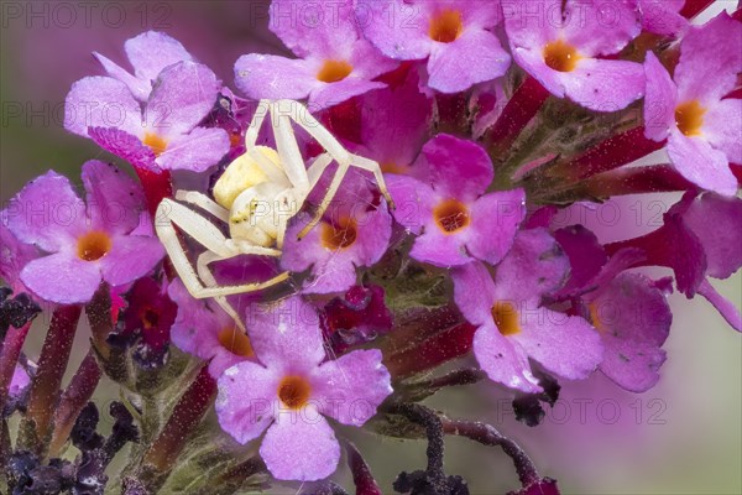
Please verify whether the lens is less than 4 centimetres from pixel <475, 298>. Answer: no
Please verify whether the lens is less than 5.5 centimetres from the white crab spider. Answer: no
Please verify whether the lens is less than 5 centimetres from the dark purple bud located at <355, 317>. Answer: no
